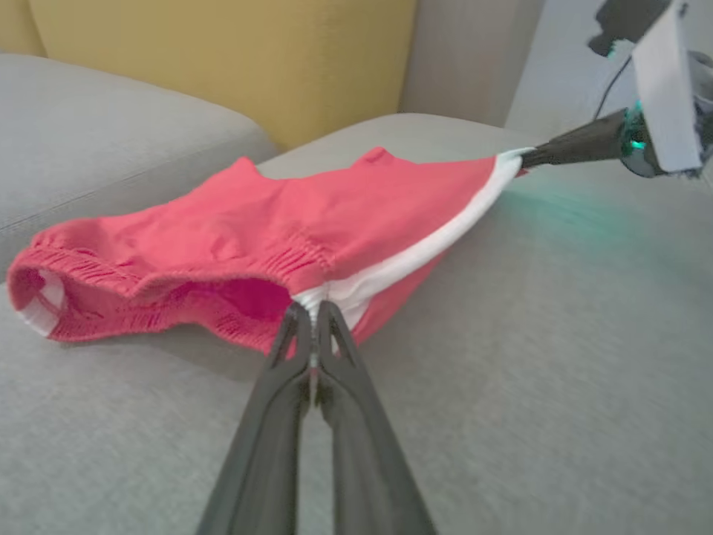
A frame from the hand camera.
Input: Camera-to-point at [87, 196] range, in centimetres? Use a full sentence.
Output: Judging by eye, the point at [87, 196] is 39.4cm from the camera.
Input: Can you tell how much farther the camera is from the point at [168, 113] than from the point at [362, 137], in centimetres? Use a full sentence.
Output: The camera's distance to the point at [168, 113] is greater than its distance to the point at [362, 137] by 7.6cm.
Input: Distance of the point at [529, 115] from the lens, in centimetres? Use a full sentence.
Output: The depth at the point at [529, 115] is 98.8cm.
Input: Estimate how far from the lens the point at [516, 303] is. Use centimetres. Use a full sentence.
Output: The point at [516, 303] sits 23.8cm from the camera.
Input: Roughly how much farther back than the point at [651, 468] is the point at [207, 69], in centimetres? Use a full sentence.
Output: The additional distance from the camera to the point at [207, 69], beyond the point at [651, 468], is 53.3cm.
Input: Distance of the point at [207, 69] relative to the point at [529, 115], in centimetres? Use a full sentence.
Output: Taking depth into account, the point at [529, 115] and the point at [207, 69] are 78.7cm apart.
